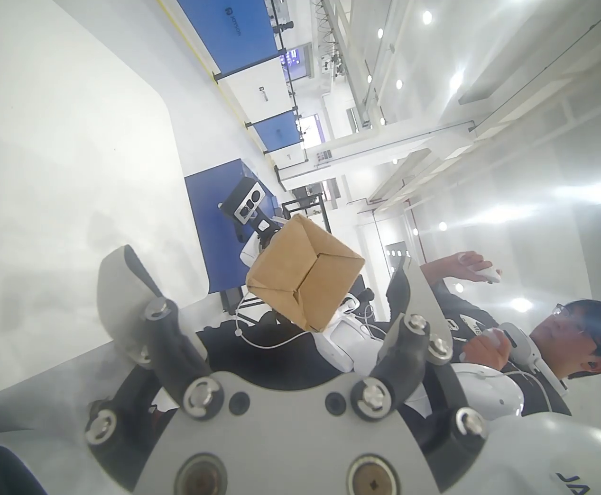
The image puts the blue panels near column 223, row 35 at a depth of 2.72 metres.
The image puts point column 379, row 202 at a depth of 7.80 metres.
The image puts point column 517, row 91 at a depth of 4.11 metres.
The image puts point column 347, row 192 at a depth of 7.71 metres.
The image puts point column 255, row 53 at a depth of 3.08 metres.
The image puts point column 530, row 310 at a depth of 4.33 metres.
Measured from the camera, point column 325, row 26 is 4.90 metres away.
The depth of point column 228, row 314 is 2.11 metres.
